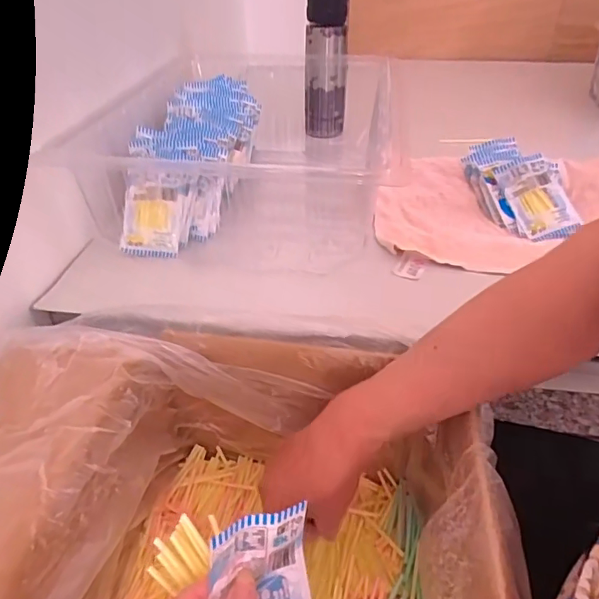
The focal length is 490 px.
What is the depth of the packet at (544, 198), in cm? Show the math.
Edges: (521, 159), (554, 239)
Physical size ≈ 10.4 cm
Size in pixels = √((554 − 521)² + (239 − 159)²) = 87 px
Depth = focal length × physical size / size in pixels = 490 × 10.4 / 87 = 58.6 cm
